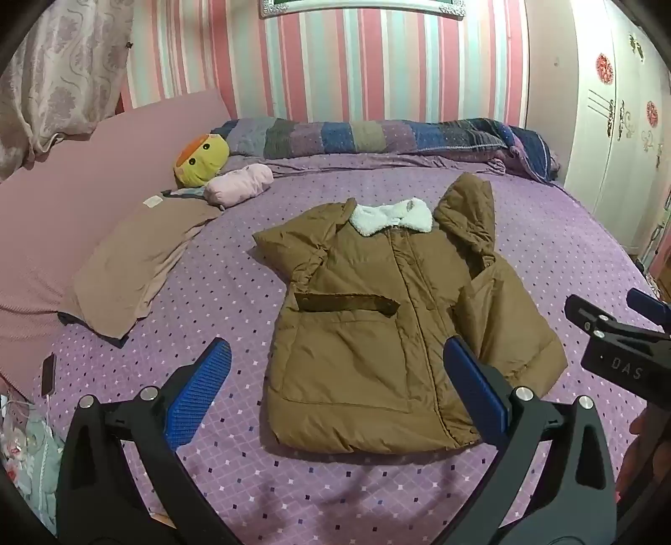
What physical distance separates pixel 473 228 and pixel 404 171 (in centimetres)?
63.7

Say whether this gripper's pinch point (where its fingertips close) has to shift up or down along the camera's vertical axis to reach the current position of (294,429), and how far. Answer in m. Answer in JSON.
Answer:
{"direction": "down", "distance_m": 0.170}

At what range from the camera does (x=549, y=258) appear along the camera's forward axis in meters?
0.602

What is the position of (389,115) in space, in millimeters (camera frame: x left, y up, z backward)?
(-365, 1027, -1500)

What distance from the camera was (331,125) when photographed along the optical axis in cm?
126.1

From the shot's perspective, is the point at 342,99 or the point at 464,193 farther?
the point at 342,99

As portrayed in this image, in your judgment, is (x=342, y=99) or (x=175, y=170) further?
(x=342, y=99)

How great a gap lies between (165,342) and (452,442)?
57.2 centimetres

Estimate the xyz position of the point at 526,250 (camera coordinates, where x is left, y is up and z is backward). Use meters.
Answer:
(-0.593, 0.048, -0.638)

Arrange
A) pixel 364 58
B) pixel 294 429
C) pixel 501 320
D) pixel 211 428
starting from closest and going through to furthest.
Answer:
pixel 294 429 → pixel 211 428 → pixel 501 320 → pixel 364 58

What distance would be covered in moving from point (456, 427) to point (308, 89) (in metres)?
1.867

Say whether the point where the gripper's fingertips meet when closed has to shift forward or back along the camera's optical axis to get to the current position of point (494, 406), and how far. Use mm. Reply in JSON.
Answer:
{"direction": "back", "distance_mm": 66}

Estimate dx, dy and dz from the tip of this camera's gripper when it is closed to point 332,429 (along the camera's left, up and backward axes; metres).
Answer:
(0.003, -0.165, -0.139)

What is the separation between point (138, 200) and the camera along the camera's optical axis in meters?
0.835

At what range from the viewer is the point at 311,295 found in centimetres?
46.4

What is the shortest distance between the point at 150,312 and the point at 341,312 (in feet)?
1.626

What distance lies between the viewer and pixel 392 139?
1.170m

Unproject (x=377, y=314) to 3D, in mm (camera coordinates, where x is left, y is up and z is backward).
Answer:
(-75, -86, -453)

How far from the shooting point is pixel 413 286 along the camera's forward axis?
1.746 ft

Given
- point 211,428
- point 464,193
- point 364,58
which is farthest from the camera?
point 364,58

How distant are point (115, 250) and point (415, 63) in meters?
1.884

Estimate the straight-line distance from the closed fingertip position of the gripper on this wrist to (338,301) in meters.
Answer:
0.330

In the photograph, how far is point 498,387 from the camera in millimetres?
71

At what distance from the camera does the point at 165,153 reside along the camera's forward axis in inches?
38.62

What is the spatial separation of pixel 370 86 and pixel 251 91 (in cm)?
83.0

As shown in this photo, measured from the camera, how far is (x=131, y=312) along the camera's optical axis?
1.640 ft

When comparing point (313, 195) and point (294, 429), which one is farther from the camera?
point (313, 195)
